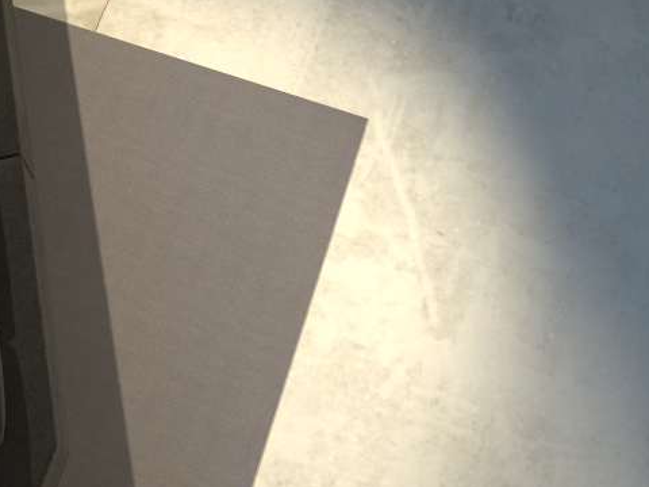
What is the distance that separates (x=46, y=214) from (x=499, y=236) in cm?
234

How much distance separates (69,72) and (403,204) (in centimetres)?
193

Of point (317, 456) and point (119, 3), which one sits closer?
point (317, 456)

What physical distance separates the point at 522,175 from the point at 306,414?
168 cm

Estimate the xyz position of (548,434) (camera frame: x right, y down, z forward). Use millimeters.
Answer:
(1096, 913, 6089)

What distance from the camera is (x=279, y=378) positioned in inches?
239

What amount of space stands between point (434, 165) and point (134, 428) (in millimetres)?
2004

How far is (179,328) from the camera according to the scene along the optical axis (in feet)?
20.0

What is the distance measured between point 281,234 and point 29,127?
145cm

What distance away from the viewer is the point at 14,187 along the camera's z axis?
5626 mm

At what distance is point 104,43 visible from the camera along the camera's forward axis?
6405 mm

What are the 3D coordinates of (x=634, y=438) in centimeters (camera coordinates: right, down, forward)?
(153, 94, 611)

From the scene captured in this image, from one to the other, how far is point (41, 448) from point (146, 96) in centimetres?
192

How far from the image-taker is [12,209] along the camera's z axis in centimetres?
560

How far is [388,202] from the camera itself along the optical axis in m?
6.31

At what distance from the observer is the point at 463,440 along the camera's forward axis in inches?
239

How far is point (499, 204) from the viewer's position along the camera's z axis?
6.34 m

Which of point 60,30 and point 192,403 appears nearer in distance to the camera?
point 192,403

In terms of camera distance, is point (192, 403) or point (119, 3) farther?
point (119, 3)

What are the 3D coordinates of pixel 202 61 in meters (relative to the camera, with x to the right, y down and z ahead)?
(-0.67, -0.98, 6.43)

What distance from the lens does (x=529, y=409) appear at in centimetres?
611
